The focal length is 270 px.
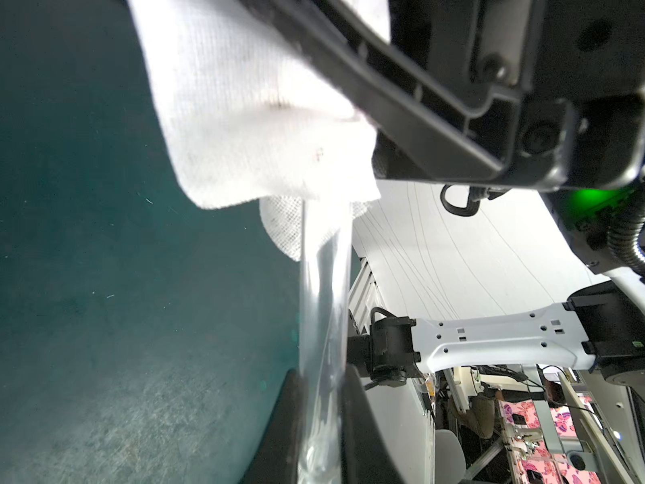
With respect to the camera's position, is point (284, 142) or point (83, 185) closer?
point (284, 142)

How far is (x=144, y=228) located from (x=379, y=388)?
54.5 cm

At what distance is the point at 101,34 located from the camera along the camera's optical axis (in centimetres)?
26.3

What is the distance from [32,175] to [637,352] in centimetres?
58.6

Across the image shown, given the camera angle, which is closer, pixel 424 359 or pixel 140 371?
pixel 140 371

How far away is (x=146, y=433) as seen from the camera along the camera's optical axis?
218 millimetres

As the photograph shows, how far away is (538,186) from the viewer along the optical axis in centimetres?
7.5

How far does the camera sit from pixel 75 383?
0.619ft

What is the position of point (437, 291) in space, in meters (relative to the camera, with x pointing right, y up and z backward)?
(0.290, -0.115, -0.691)

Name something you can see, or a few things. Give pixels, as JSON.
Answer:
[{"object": "white cloth", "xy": [253, 126]}]

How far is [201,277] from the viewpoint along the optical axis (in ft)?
0.96

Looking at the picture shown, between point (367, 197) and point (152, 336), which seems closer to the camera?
point (367, 197)

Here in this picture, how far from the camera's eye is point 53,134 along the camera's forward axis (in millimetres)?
210

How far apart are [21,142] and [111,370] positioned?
172mm

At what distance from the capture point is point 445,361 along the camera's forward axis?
39.9cm

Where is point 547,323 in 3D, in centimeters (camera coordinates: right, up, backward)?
(28.9, -9.7, -35.7)

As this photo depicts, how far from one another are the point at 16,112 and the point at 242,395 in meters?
0.30

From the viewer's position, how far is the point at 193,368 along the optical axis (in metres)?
0.26
